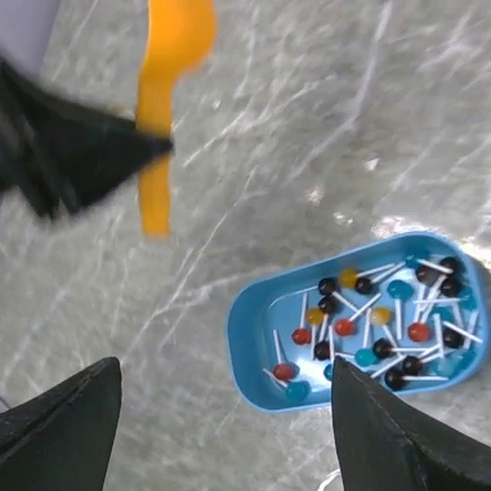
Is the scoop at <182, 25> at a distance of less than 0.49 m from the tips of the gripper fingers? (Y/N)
Y

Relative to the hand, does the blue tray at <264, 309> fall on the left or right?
Right, judging by the image.

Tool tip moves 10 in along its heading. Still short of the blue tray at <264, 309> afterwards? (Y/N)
N

